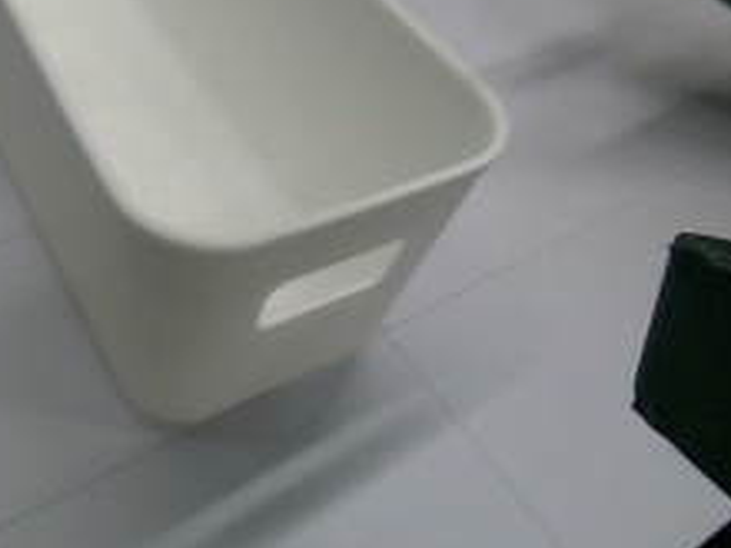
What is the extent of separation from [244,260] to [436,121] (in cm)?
8.0

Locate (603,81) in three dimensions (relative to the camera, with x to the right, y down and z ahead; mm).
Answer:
(112, -92, 380)

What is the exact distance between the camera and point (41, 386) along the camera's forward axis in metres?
0.20

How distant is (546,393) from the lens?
0.26 m

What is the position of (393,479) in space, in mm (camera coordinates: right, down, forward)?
(8, 62, 219)

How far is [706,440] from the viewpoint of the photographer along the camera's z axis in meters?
0.09

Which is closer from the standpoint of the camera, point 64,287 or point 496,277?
point 64,287

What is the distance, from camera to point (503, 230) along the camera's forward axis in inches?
11.72

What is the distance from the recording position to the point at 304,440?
218mm

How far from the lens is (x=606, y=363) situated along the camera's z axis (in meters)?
0.27

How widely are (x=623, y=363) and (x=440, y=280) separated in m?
0.07

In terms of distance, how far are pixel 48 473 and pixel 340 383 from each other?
0.310 ft

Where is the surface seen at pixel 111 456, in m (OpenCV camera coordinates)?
(-0.073, 0.053, 0.197)

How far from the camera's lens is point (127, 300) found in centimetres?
15.9

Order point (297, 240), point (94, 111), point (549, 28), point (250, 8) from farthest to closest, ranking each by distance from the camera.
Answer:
point (549, 28) → point (94, 111) → point (250, 8) → point (297, 240)

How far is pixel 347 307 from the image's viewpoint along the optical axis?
0.20m

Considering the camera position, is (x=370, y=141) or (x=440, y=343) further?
(x=440, y=343)

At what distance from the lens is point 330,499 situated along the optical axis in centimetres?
20.9

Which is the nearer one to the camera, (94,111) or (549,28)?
(94,111)

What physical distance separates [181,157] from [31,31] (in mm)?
115

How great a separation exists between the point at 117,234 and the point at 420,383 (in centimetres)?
12.9

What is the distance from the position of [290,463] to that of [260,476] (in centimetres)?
1.0

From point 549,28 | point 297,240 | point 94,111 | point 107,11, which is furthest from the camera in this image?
point 549,28
